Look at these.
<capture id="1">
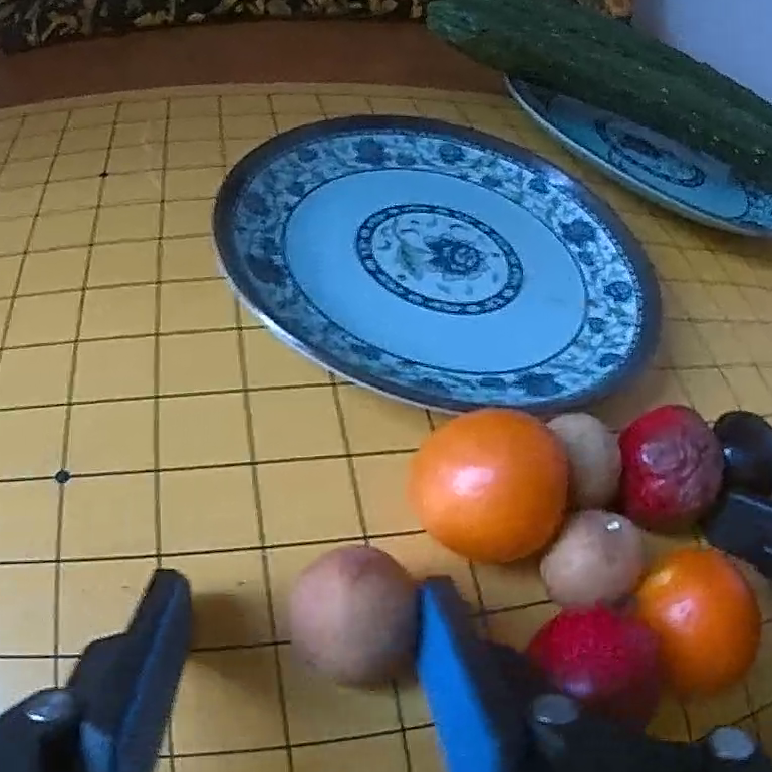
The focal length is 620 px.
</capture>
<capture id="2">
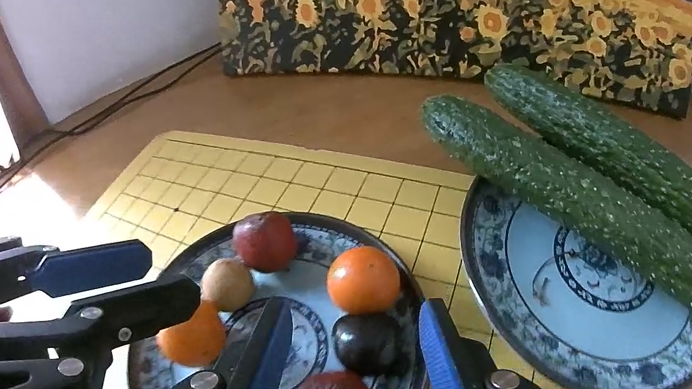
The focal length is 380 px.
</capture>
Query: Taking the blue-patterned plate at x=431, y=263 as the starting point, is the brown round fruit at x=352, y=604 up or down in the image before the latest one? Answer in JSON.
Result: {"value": "down"}
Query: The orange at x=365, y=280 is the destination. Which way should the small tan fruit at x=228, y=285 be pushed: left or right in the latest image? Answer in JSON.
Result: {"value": "right"}
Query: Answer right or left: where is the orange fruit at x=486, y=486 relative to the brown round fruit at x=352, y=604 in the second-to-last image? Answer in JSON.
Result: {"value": "right"}
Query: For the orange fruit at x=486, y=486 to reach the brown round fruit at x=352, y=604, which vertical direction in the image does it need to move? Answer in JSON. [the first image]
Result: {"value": "down"}
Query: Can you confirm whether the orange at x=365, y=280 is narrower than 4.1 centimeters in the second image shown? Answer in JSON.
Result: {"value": true}
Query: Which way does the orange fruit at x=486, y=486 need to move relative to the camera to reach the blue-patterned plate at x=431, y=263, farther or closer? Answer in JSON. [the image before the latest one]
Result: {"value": "farther"}
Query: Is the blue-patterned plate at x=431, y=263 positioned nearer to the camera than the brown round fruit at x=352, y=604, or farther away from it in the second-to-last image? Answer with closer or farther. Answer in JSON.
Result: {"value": "farther"}
